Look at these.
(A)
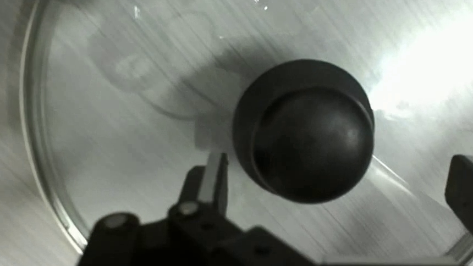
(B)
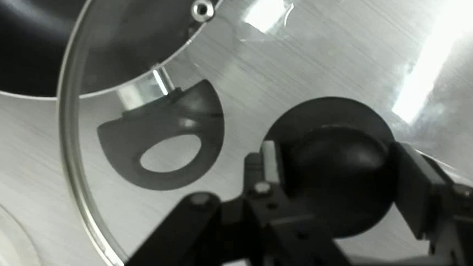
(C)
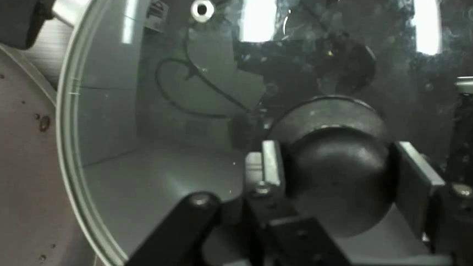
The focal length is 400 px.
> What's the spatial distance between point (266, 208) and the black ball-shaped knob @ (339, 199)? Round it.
Roughly 2 in.
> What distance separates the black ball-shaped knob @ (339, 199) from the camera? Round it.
6 in or so.
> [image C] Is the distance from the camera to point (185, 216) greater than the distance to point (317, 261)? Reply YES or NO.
YES
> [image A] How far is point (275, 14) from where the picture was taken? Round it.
Roughly 8 in from the viewpoint.
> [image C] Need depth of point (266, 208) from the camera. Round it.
Close to 5 in.
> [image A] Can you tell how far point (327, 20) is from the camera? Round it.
It's 8 in away.
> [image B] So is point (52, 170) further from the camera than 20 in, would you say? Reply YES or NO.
NO
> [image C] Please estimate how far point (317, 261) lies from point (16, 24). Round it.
Around 7 in.
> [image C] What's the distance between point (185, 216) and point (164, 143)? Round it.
I get 4 in.
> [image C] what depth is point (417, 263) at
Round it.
Maybe 4 in.
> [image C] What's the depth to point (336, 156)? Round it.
I'd say 6 in.
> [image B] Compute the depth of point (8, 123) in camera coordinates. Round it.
That's 15 in.
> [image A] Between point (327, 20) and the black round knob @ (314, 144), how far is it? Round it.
Around 3 in, point to point.
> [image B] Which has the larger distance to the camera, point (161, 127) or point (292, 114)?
Point (161, 127), it's more distant.
